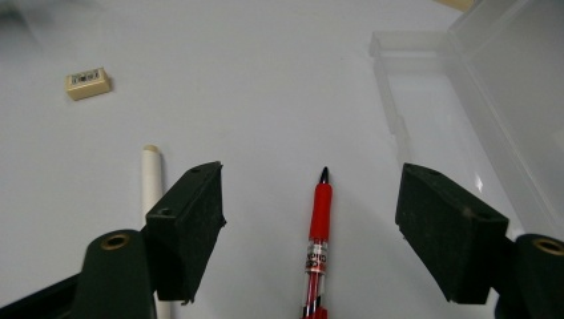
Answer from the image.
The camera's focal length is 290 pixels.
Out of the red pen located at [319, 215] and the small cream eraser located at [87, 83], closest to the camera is the red pen.
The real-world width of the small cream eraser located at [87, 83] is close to 22 millimeters.
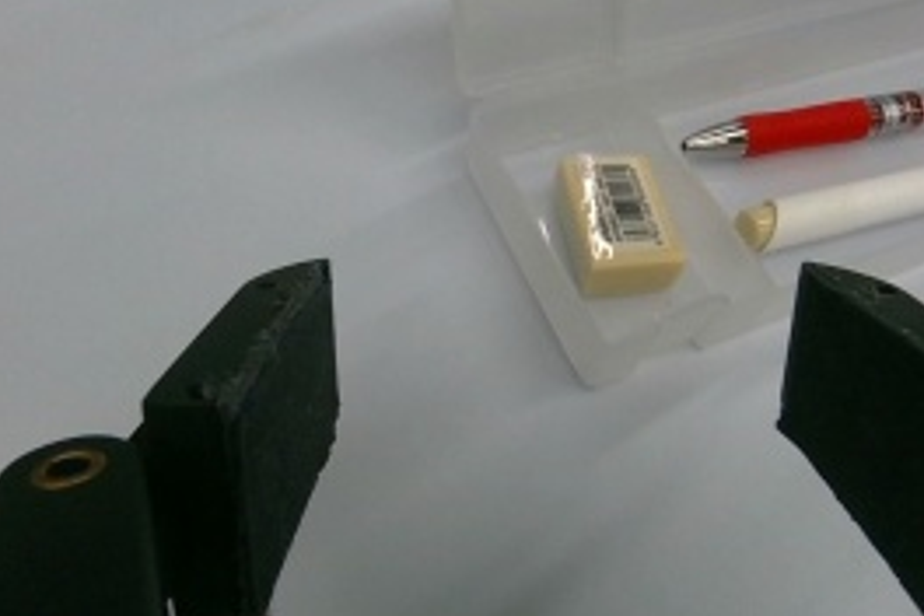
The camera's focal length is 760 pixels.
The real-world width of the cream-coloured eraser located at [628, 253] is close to 23 millimeters.
